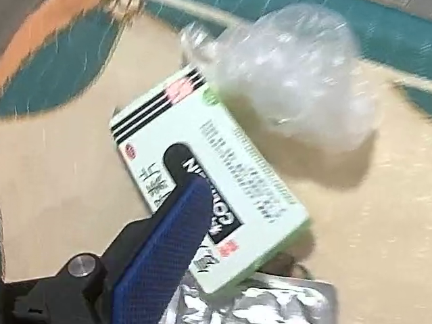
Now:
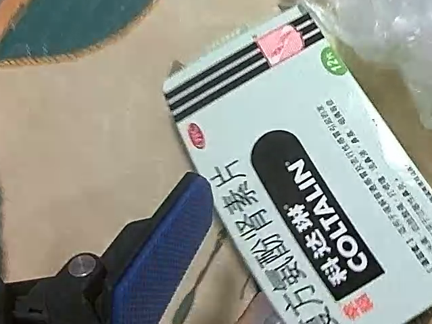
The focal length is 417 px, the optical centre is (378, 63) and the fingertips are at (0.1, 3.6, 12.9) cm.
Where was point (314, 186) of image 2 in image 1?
[199, 173]
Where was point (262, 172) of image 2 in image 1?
[170, 169]
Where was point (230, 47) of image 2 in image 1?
[149, 94]
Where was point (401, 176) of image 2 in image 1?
[252, 163]
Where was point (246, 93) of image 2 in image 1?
[159, 122]
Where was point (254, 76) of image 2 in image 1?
[164, 111]
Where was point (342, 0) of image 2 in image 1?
[218, 57]
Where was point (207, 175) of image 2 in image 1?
[137, 174]
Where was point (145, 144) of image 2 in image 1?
[101, 164]
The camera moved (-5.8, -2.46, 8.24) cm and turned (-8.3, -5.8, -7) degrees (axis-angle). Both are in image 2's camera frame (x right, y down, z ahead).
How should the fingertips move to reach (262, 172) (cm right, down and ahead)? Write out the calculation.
In image 1: (170, 169)
Lens distortion: large, but it mostly cancels out here
Without the rotation = (170, 169) rotated by (8.3, 5.8, 7) degrees = (217, 82)
Shift in y = 82 − 172 = -90 px
Pixels from centre = 82 − 63 = 19 px
Depth = (focal length × move down − pixels from centre × move ahead) / shift = (417 × (-2.46) − 19 × 8.24) / (-90) = (-1025.82 − 156.56) / (-90) = -1182.38 / (-90) = 13.1 cm
Right of the camera ≈ -3.9 cm
Down from the camera ≈ 3.6 cm
From the fingertips = (right, down, depth) − fingertips = (-3.9, 3.6, 13.1) − (0.1, 3.6, 12.9) = (-4.0, 0.0, 0.2) cm
Between the fingers? maybe
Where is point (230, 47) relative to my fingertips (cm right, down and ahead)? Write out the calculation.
In image 1: (149, 94)
Lens distortion: large, but it mostly cancels out here
Without the rotation = (149, 94) rotated by (8.3, 5.8, 7) degrees = (202, 9)
Shift in y = 9 − 47 = -38 px
Pixels from centre = 9 − 63 = -54 px
Depth = (focal length × move down − pixels from centre × move ahead) / shift = (417 × (-2.46) − (-54) × 8.24) / (-38) = (-1025.82 − (-444.96)) / (-38) = -580.86 / (-38) = 15.3 cm
Right of the camera ≈ -5.7 cm
Down from the camera ≈ -0.7 cm
From the fingertips = (right, down, depth) − fingertips = (-5.7, -0.7, 15.3) − (0.1, 3.6, 12.9) = (-5.8, -4.3, 2.4) cm
Between the fingers? no
